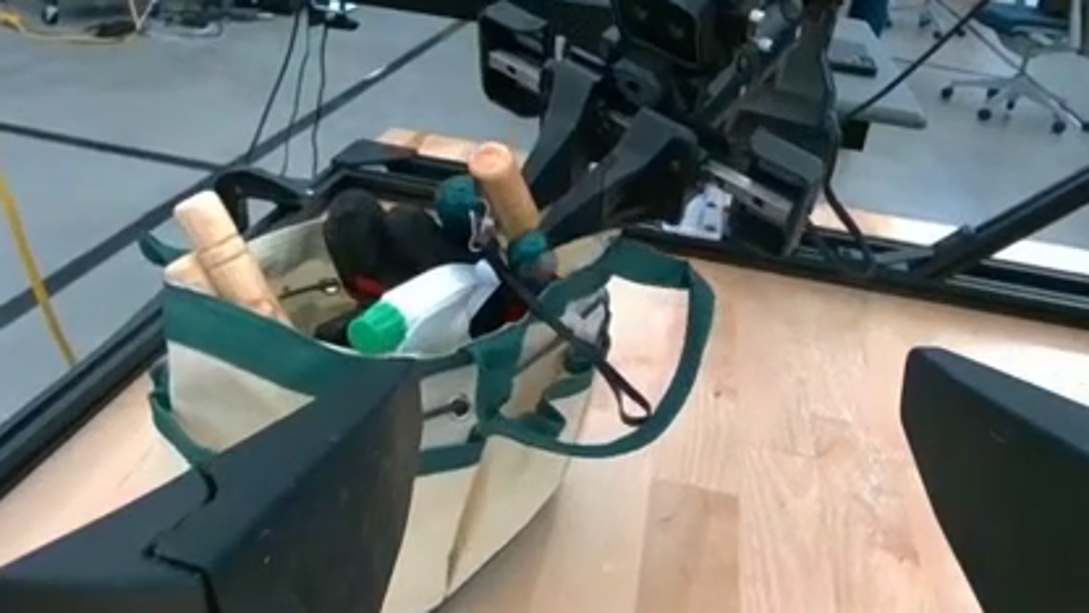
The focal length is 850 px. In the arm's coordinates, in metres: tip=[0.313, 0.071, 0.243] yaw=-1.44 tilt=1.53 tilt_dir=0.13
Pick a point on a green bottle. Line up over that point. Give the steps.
Green bottle: at (420, 302)
Where the gripper would land: below the picture
Gap right in the picture ≈ -0.058 m
Gap up in the picture ≈ 0.168 m
Picture right, in the arm's axes = (cos(yaw), sin(yaw)) = (cos(-1.44), sin(-1.44)) = (0.130, -0.991)
Picture up, in the arm's axes = (-sin(yaw), cos(yaw)) = (0.991, 0.130)
Move = gap right × picture right + gap up × picture up = -0.058 × (0.130, -0.991) + 0.168 × (0.991, 0.130) = (0.159, 0.079) m
New position = tip + move = (0.313, 0.071) + (0.159, 0.079) = (0.472, 0.150) m
Distance to move = √(0.159² + 0.079²) = 0.178 m
Lined up before moving (within 0.02 m)? 0.178 ≥ 0.02, so no
